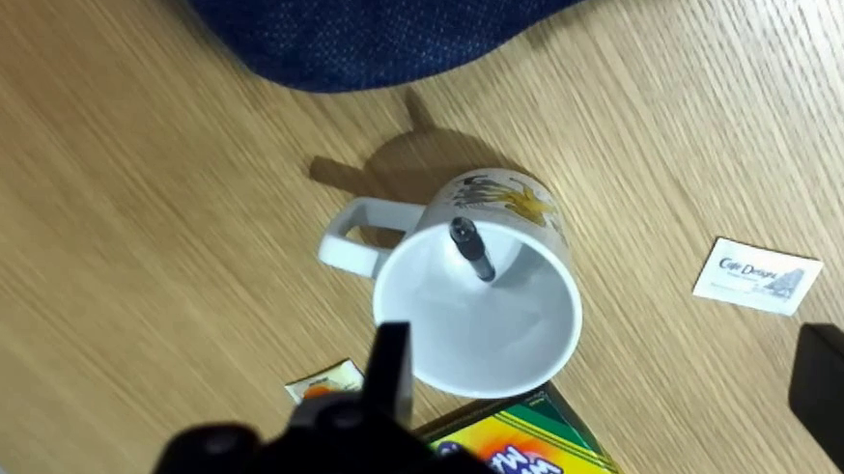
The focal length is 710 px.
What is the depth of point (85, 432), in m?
0.532
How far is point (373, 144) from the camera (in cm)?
38.4
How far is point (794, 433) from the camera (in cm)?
44.2
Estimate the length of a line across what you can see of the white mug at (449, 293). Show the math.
Physical size ≈ 9.4 cm
Endpoints: (372, 313), (572, 263)
Size in pixels = √((572 − 372)² + (313 − 263)²) = 206 px
